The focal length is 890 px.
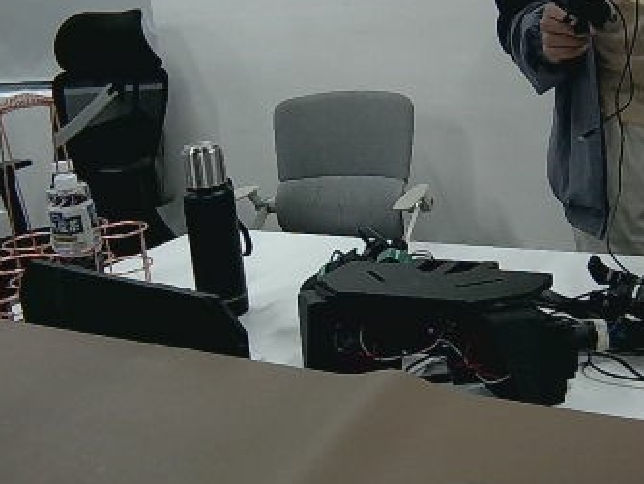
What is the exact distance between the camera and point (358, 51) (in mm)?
2859

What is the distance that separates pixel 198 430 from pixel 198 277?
555mm

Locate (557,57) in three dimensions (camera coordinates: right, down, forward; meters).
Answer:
(0.390, -0.306, 1.453)

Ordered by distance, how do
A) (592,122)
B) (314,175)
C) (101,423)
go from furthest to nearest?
1. (314,175)
2. (592,122)
3. (101,423)

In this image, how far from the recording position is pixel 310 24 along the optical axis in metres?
2.925

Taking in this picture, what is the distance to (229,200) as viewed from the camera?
1.240 metres

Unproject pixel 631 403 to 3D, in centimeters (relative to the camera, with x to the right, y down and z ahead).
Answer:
(31.5, 16.5, 89.2)

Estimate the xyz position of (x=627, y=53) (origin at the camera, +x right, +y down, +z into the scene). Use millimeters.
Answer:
(504, -312, 1443)

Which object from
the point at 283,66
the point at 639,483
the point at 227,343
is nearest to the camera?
the point at 639,483

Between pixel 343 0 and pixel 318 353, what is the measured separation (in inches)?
80.83

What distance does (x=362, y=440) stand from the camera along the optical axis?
67.5 cm

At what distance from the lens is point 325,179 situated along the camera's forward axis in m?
2.672

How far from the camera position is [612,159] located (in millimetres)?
1546

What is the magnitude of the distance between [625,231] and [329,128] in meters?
1.229

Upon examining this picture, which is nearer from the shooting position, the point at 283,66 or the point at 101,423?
the point at 101,423

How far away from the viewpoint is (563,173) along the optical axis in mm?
1619

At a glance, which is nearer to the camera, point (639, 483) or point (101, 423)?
point (639, 483)

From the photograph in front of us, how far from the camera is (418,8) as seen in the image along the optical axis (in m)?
2.710

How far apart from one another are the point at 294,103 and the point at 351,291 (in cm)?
180.8

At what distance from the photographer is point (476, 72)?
2.671 meters

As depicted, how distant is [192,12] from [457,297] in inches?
98.69

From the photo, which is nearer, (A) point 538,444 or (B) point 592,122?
(A) point 538,444

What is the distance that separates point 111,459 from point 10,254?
757mm
